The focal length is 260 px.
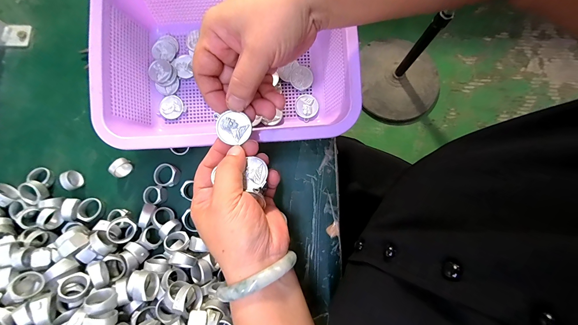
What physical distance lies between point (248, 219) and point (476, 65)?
1370 mm

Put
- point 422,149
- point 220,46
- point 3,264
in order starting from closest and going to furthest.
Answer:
1. point 220,46
2. point 3,264
3. point 422,149

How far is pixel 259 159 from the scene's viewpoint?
8.97 inches

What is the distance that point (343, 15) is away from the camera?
21.2 cm

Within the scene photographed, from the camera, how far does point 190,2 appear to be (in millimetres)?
310

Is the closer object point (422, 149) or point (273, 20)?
point (273, 20)

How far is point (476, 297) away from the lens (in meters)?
0.137

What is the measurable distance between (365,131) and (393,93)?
0.617ft

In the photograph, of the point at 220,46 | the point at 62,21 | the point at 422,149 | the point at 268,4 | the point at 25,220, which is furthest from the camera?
the point at 422,149

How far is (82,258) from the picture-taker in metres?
0.275

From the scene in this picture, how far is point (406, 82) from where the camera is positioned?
1074 millimetres

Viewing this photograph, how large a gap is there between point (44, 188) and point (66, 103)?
10.9 centimetres

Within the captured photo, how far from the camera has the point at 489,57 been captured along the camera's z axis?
1.164m

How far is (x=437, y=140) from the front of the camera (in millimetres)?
1081

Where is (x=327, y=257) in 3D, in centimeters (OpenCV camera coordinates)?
(4.5, 11.1, 30.9)

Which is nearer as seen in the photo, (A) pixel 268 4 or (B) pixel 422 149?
(A) pixel 268 4

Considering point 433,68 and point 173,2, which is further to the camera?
point 433,68

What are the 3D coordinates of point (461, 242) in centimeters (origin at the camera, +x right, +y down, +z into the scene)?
(10.5, 4.8, 16.0)

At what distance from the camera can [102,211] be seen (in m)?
0.311

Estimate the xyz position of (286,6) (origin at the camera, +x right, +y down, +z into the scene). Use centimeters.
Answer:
(-0.2, -10.5, 17.8)

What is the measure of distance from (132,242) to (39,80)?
247 millimetres

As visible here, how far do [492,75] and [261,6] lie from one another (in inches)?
53.96

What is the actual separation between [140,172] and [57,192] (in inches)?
3.91
